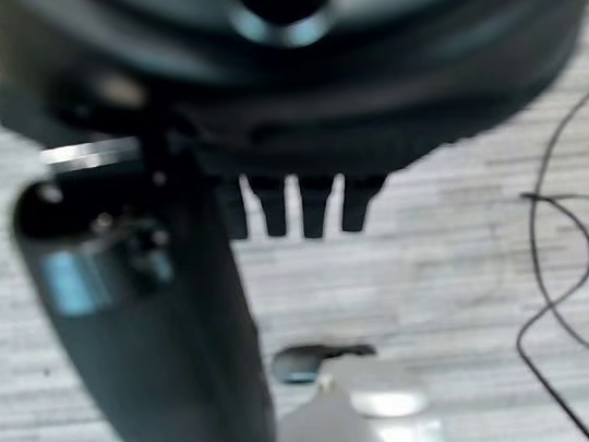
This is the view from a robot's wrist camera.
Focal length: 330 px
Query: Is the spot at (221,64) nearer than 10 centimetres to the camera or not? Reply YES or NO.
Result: YES
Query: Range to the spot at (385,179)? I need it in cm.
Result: Depth: 12.1 centimetres.
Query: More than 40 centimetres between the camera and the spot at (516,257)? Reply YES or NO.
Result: YES
